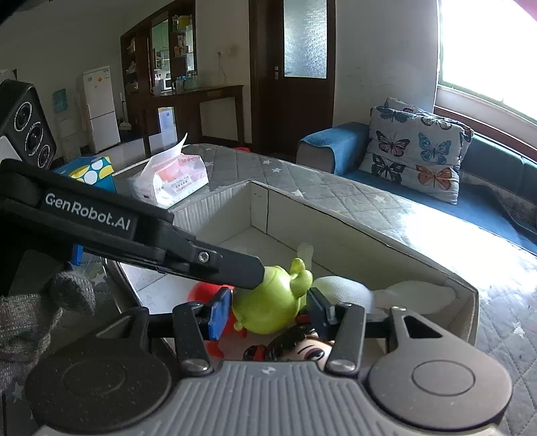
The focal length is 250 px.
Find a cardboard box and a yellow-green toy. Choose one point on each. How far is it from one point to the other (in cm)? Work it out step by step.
Cardboard box: pixel (250, 217), depth ~ 32.9 cm
Yellow-green toy: pixel (263, 309), depth ~ 15.5 cm
Difference in the image plane ~ 7.3 cm
Depth difference = 32.9 - 15.5 = 17.4 cm
Total distance = sqrt(difference in the image plane**2 + depth difference**2) = sqrt(7.3**2 + 17.4**2) = 18.9 cm
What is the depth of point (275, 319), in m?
0.16
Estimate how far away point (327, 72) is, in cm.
162.0
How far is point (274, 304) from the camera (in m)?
0.16
